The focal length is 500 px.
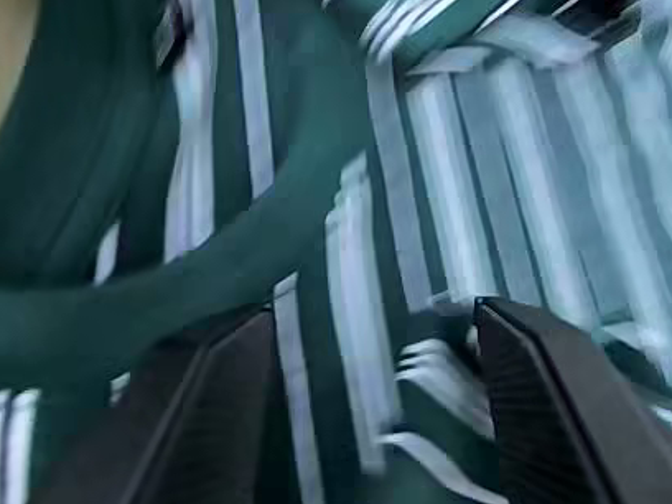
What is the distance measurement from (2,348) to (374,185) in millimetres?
95

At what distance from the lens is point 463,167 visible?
0.157 meters

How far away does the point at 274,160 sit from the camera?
138mm

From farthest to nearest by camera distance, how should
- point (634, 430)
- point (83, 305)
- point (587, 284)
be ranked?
point (587, 284)
point (83, 305)
point (634, 430)

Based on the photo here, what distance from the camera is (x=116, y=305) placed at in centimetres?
11.3

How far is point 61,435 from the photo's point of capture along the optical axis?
0.103 m

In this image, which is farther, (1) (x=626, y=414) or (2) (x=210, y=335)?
(2) (x=210, y=335)

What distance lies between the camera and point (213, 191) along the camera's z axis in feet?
0.434

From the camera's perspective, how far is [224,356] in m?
0.077

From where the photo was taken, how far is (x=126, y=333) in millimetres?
112

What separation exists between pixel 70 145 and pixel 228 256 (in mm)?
47

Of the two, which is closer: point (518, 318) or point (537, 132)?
point (518, 318)

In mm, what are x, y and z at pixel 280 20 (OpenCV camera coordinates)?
(-16, -70, 153)

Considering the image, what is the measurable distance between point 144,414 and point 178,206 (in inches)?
2.89

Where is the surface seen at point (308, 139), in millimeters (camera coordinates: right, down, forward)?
(-7, -32, 142)

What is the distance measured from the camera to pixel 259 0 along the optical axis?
15.4cm

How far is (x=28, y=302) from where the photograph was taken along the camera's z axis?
112mm

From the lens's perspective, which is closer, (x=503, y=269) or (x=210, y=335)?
(x=210, y=335)

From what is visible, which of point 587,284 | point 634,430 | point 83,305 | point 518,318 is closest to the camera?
point 634,430

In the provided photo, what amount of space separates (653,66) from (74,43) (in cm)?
21.4

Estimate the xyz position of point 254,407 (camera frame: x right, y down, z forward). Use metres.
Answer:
(-0.014, 0.027, 0.090)

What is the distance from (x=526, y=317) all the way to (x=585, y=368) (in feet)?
0.050
